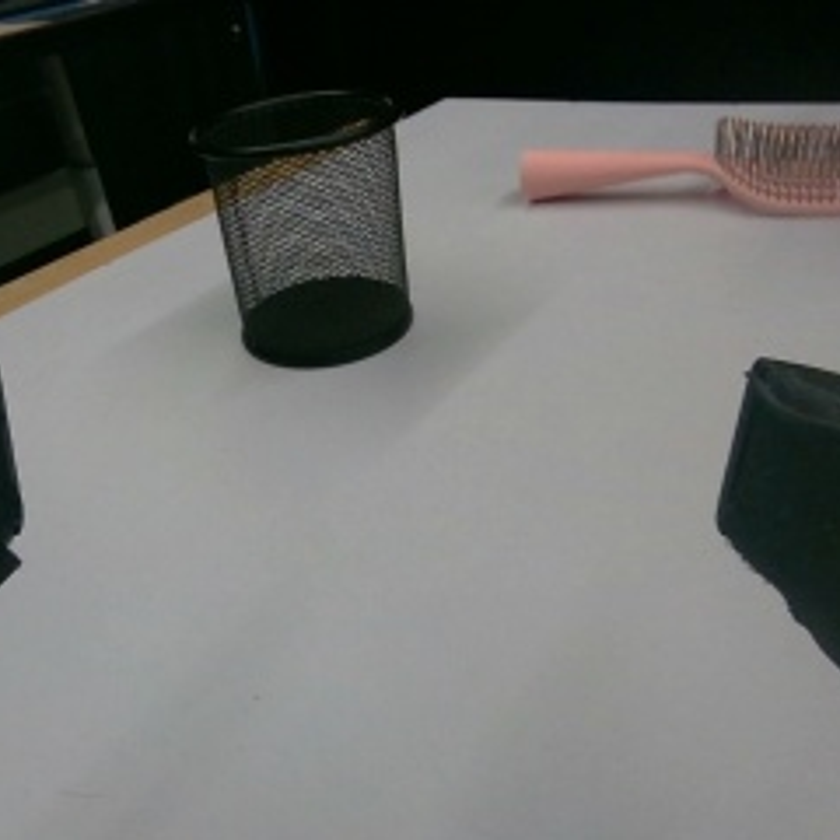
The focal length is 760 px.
- the cup at column 295, row 148 measured length: 126 mm
- the cup at column 295, row 148 width: 77 mm
- farther of the cup at column 295, row 148 and the handle at column 561, row 173: The handle
